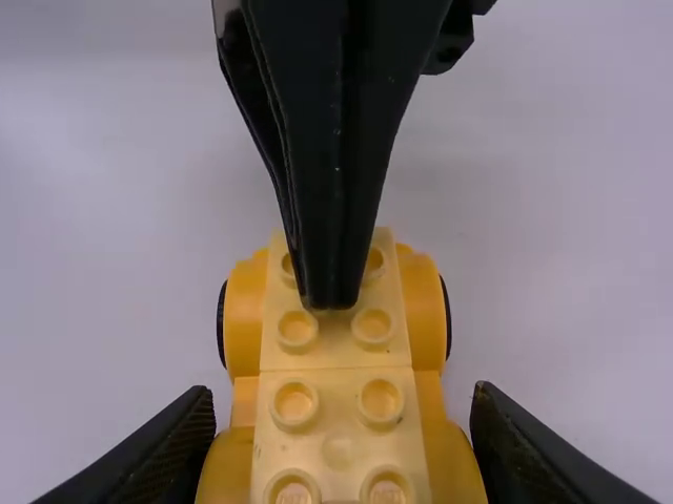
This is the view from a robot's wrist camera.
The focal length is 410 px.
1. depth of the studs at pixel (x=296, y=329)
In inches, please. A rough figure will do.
3
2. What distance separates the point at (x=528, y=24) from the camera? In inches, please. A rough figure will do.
10
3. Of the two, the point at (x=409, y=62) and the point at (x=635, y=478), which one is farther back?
point at (x=635, y=478)
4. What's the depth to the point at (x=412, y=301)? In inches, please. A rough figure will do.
4
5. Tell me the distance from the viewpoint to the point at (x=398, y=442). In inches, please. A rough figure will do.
3
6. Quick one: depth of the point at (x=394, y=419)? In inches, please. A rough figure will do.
3
